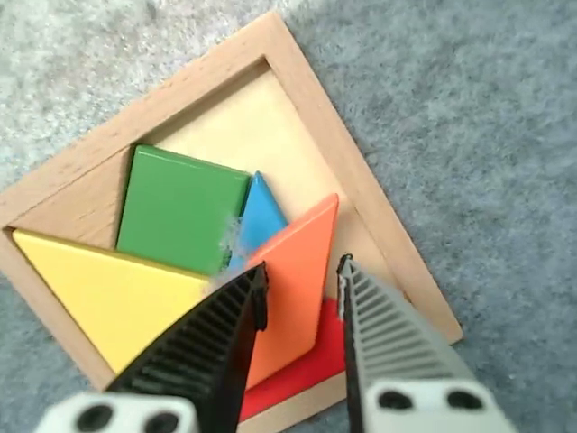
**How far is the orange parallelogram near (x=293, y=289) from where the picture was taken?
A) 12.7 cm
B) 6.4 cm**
A

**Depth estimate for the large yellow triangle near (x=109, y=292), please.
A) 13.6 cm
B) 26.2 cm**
A

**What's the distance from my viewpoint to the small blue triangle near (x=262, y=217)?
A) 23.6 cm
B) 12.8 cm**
B

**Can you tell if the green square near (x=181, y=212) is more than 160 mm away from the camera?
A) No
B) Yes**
A

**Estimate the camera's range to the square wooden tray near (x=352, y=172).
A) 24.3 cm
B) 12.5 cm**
B

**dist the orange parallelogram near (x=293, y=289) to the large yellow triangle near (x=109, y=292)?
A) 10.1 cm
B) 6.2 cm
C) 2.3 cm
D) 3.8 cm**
B

